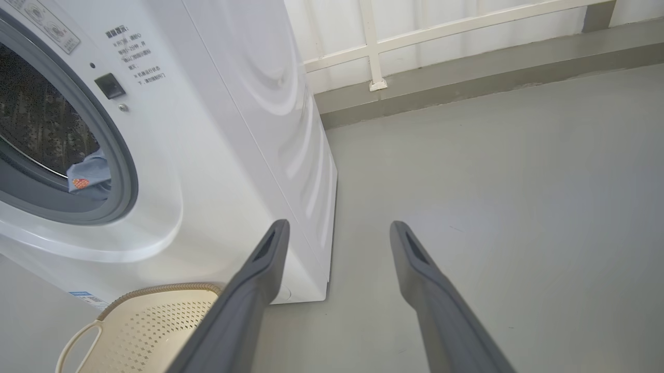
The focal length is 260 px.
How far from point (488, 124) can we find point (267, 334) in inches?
32.04

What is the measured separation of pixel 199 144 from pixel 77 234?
36.5 centimetres

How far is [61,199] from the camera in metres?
0.399

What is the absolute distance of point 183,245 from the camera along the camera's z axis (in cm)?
37.6

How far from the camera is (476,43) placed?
96.8cm

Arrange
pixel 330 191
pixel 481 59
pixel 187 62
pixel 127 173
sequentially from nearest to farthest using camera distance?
pixel 187 62, pixel 127 173, pixel 330 191, pixel 481 59

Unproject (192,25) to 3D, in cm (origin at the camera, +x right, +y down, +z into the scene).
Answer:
(-12.9, -14.8, 22.9)

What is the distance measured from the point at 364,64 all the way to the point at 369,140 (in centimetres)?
31.8

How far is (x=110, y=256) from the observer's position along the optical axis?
433 millimetres

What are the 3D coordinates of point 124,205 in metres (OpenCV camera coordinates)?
(-0.297, 0.029, 0.356)

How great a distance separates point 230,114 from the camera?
0.271 m

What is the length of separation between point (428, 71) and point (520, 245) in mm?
804

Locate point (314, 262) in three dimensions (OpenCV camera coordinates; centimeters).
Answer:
(-3.0, 13.6, 44.5)

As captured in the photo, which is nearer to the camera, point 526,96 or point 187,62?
point 187,62

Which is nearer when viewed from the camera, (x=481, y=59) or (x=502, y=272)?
(x=502, y=272)

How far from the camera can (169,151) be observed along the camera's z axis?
0.894ft

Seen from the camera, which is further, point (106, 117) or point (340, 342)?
point (340, 342)

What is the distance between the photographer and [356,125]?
1013 millimetres

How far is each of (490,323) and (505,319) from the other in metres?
0.021

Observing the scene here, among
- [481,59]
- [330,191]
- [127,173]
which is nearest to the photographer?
[127,173]

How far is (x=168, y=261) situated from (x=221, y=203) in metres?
0.198

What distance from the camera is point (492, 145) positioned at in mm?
682

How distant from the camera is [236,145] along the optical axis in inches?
10.72
